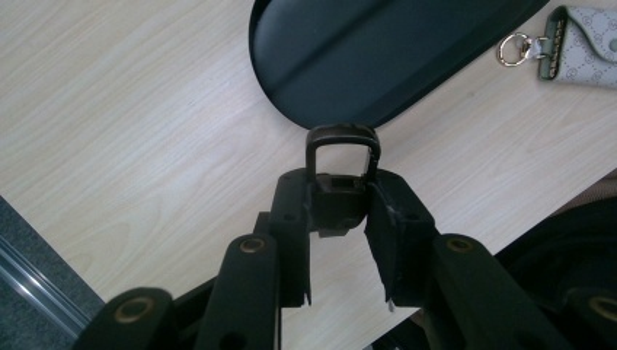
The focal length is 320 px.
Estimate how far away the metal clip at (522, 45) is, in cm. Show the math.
Actual size ≈ 2.6 cm
Edges: (522, 34), (522, 63)
Size in the image = 63 - 34 = 29 px
Depth = focal length × actual size / size in the image = 320 × 2.6 / 29 = 28.7 cm
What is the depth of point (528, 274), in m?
0.377
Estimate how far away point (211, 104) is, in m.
0.287
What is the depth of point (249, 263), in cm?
6.6
